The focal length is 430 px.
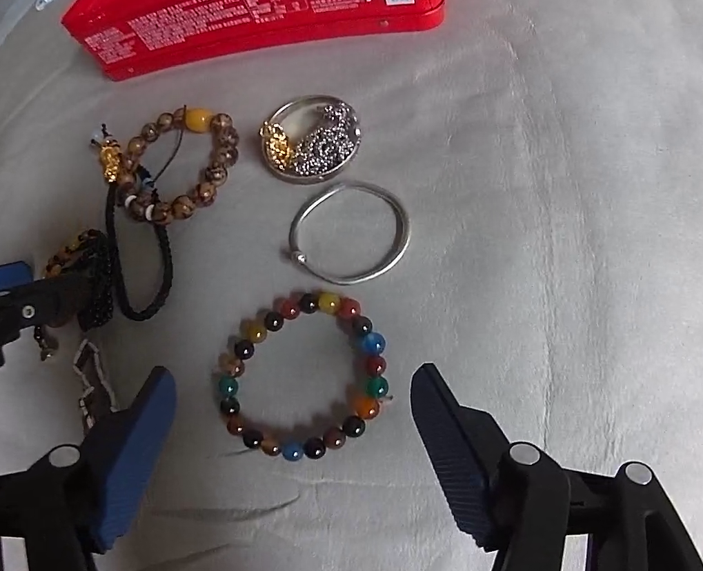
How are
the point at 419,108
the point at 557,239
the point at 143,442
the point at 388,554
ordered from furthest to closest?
the point at 419,108 > the point at 557,239 > the point at 388,554 > the point at 143,442

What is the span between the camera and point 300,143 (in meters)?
0.184

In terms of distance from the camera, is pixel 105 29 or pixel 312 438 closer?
pixel 312 438

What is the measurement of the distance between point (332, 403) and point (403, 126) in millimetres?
121

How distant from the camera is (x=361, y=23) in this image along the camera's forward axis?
0.198 m

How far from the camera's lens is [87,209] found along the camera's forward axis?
8.38 inches

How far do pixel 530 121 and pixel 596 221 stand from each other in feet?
0.176

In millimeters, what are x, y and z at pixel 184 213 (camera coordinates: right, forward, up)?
(-77, 183, 33)

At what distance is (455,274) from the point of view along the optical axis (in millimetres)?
154

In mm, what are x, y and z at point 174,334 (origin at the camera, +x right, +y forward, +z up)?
(-76, 172, -22)

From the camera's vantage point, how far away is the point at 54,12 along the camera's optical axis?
0.382 m

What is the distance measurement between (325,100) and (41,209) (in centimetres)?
20.3

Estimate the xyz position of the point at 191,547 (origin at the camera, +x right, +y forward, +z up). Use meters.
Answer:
(-0.060, 0.139, -0.108)

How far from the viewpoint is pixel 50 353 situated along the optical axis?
7.29 inches

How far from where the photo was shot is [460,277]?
0.153 m

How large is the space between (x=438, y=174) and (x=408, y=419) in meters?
0.097

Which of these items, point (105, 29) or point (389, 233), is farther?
point (105, 29)

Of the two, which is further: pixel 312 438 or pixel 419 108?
pixel 419 108

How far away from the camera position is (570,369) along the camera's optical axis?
0.134m

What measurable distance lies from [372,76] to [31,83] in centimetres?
37.4

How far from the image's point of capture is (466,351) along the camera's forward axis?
0.144 metres

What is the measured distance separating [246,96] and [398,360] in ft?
0.528

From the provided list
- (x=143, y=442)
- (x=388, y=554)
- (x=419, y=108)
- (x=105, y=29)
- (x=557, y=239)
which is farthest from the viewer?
(x=105, y=29)
